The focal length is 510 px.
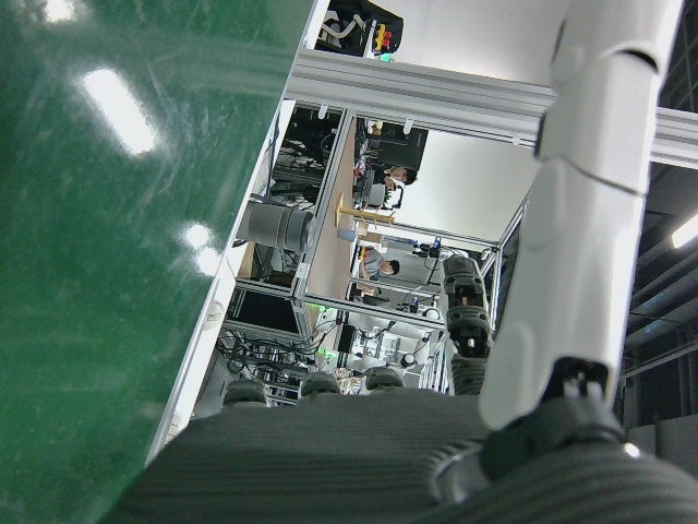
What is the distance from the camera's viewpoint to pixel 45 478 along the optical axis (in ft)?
0.51

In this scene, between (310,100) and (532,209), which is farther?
(310,100)

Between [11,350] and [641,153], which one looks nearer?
[641,153]

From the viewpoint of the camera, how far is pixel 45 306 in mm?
133

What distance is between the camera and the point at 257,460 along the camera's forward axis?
0.08 m

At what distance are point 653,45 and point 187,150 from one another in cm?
16.9

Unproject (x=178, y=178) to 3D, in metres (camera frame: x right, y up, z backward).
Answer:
(-0.068, 0.035, -0.201)

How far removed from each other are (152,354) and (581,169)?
0.634ft

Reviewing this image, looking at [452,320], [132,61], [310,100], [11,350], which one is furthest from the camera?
[310,100]

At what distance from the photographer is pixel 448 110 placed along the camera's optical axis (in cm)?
58.7

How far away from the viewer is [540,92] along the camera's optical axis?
0.59 m

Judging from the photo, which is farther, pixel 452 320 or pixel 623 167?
pixel 452 320

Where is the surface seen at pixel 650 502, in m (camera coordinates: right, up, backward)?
(0.035, -0.028, -0.058)

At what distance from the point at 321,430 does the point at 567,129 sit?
0.06 m

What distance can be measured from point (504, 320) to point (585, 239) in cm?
1.7

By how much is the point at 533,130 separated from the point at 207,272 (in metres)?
0.45

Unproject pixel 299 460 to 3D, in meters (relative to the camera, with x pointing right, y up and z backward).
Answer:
(-0.008, -0.032, -0.083)

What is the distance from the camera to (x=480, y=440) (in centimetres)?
8.3

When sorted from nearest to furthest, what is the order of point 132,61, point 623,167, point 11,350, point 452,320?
point 623,167 < point 11,350 < point 132,61 < point 452,320

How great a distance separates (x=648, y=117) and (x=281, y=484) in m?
0.08

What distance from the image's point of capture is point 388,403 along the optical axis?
99 mm

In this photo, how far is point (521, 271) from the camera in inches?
3.04

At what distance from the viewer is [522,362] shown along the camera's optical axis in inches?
2.87
